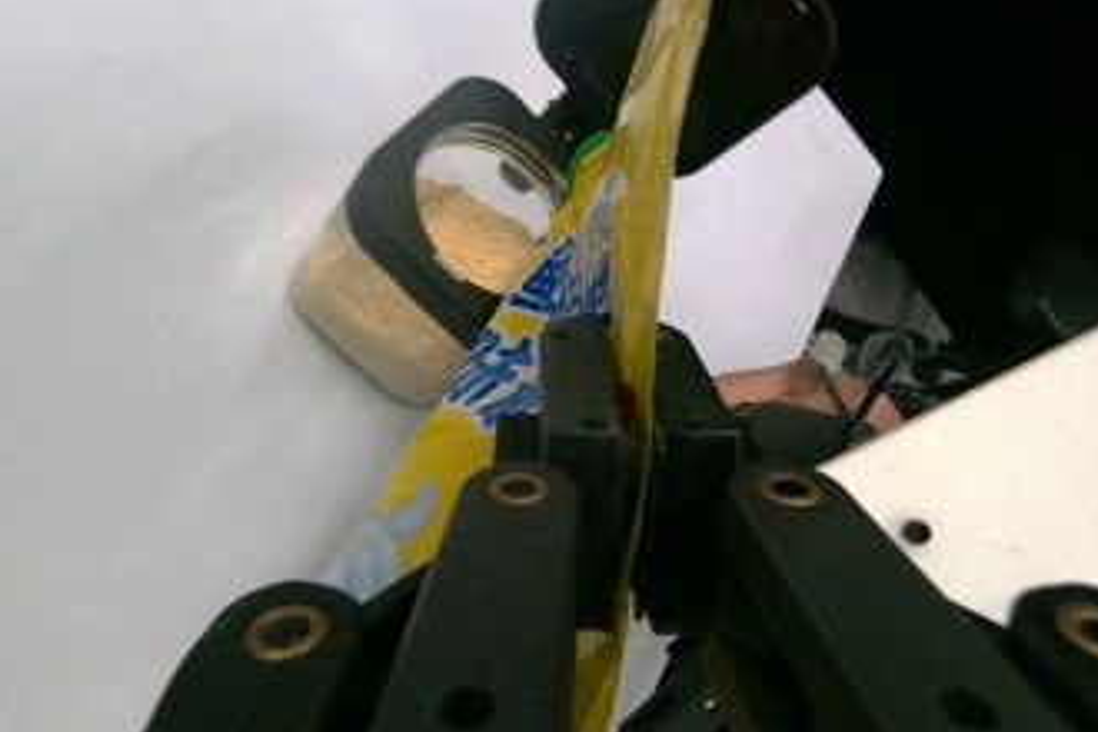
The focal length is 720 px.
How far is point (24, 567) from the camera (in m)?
0.201
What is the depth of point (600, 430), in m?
0.081
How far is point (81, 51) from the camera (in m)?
0.243
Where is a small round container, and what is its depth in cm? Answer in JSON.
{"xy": [424, 251], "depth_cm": 19.9}
